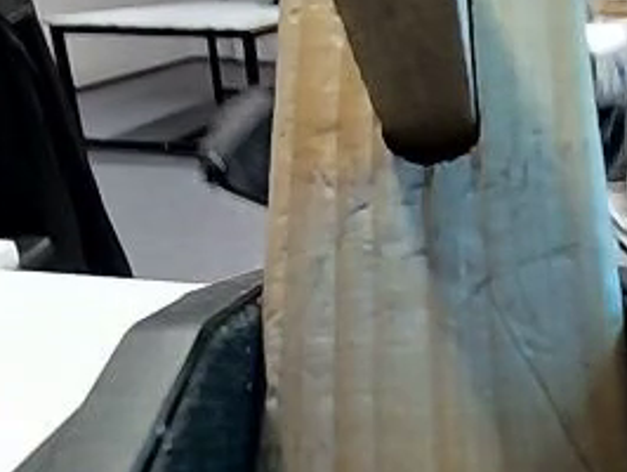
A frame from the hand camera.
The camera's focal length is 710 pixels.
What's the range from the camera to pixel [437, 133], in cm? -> 8.0 centimetres
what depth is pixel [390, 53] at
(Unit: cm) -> 7.0 centimetres
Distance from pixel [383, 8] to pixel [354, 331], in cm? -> 3.3 centimetres
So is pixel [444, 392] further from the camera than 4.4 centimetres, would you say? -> yes
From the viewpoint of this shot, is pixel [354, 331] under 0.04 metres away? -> no
